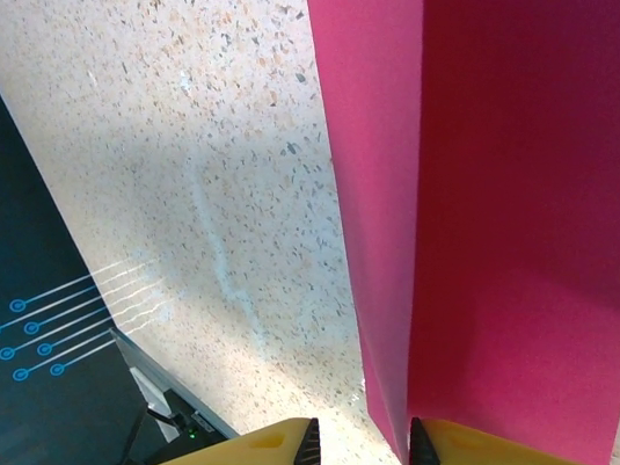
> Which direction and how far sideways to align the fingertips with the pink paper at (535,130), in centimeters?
right by 3.5 centimeters
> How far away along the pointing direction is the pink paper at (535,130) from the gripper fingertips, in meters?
0.028 meters
